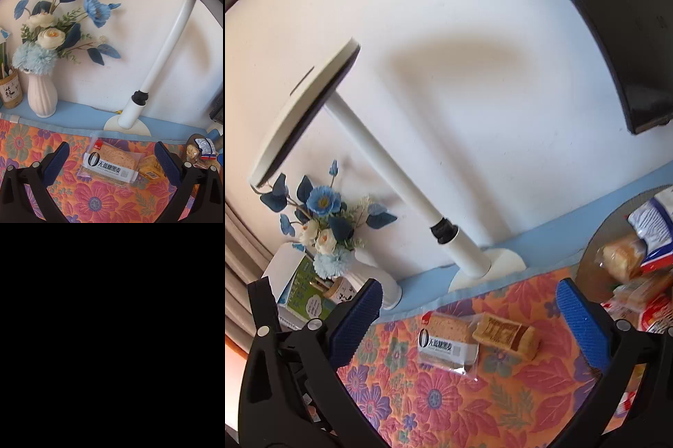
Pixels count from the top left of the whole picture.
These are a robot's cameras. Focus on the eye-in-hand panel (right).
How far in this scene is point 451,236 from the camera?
34.3cm

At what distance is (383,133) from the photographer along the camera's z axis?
319 millimetres

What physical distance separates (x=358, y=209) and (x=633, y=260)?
0.464m

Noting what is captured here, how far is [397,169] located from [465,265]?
20.1 cm

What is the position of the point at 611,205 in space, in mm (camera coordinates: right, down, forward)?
(301, -33, 309)

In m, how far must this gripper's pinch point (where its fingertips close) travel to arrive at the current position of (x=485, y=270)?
0.261

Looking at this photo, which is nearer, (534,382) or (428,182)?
(534,382)

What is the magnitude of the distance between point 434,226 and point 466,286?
0.136m

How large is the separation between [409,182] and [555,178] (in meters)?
0.246

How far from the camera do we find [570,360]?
0.189 m

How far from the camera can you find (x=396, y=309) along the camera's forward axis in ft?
1.596

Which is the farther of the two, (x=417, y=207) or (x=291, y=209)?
(x=291, y=209)

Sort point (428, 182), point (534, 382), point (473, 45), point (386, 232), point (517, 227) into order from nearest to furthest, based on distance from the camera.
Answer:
point (534, 382)
point (473, 45)
point (428, 182)
point (517, 227)
point (386, 232)

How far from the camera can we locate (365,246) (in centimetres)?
49.9

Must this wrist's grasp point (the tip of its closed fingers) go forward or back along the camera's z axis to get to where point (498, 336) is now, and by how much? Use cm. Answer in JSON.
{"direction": "forward", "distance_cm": 9.4}

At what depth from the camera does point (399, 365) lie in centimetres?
33.9

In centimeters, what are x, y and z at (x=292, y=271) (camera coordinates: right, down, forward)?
(-43.6, 13.1, 45.8)

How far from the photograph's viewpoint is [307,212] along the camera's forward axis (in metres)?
0.391

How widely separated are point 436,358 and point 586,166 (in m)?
0.411

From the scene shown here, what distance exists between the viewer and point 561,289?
3.82 inches

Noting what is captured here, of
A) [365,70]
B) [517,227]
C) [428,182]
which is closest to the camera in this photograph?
[365,70]

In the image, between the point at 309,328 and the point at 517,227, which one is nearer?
the point at 309,328

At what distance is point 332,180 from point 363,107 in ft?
0.516

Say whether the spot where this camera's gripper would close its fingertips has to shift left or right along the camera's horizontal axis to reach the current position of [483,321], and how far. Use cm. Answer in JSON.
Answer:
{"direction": "right", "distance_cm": 3.0}

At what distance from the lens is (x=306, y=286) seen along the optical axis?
51.3 centimetres

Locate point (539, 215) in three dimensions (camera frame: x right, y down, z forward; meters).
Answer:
(0.175, -0.016, 0.387)

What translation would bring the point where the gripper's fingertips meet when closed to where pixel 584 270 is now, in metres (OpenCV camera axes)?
(0.145, 0.021, 0.078)
